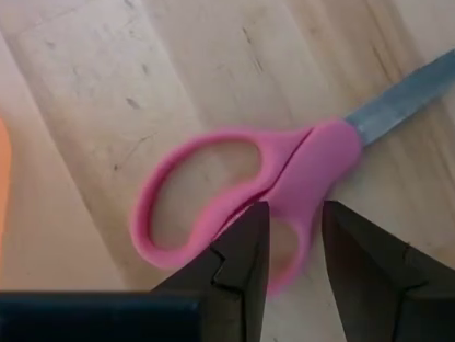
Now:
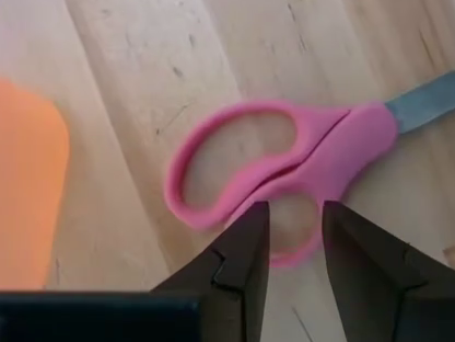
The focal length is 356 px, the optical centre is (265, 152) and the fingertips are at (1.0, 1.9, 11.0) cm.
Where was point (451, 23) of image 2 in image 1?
[400, 32]
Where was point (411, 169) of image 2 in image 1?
[377, 181]
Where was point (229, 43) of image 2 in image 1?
[184, 70]
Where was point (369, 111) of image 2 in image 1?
[330, 127]
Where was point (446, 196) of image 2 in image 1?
[413, 205]
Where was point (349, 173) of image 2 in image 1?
[319, 192]
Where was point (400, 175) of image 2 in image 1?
[367, 188]
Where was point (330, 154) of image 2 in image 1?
[298, 174]
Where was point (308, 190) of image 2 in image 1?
[282, 214]
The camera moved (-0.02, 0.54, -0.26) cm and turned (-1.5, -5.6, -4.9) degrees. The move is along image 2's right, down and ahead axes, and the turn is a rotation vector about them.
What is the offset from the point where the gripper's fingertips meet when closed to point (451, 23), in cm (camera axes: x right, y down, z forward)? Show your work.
In image 1: (400, 32)
Lens distortion: small, but there's too little parallax to triangulate reliably
Depth by eye: about 12.0 cm
Right of the camera = (x - centre x) * depth / focal length = (451 - 265) * 12.0 / 356 = 6.3 cm
Down from the camera = (y - centre y) * depth / focal length = (23 - 152) * 12.0 / 356 = -4.3 cm
From the fingertips = (right, down, depth) - fingertips = (6.3, -4.3, 12.0) - (1.0, 1.9, 11.0) = (5.3, -6.2, 1.0) cm
Is that point where the fingertips would close? no
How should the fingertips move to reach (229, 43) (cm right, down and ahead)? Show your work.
In image 1: (184, 70)
Lens distortion: small
Corrected for the turn = (184, 70) rotated by (1.5, 5.6, 4.9) degrees = (227, 56)
Disparity in y = 56 - 43 = 13 px
Pixels from centre = 56 - 152 = -96 px
Depth = (focal length * move down - pixels from centre * move ahead) / disparity = (356 * 0.54 - (-96) * (-0.26)) / 13 = (192.24 - 24.96) / 13 = 167.28 / 13 = 12.9 cm
Right of the camera = (x - centre x) * depth / focal length = (229 - 265) * 12.9 / 356 = -1.3 cm
Down from the camera = (y - centre y) * depth / focal length = (43 - 152) * 12.9 / 356 = -3.9 cm
From the fingertips = (right, down, depth) - fingertips = (-1.3, -3.9, 12.9) - (1.0, 1.9, 11.0) = (-2.3, -5.8, 1.9) cm
Is that point where the fingertips would close? no
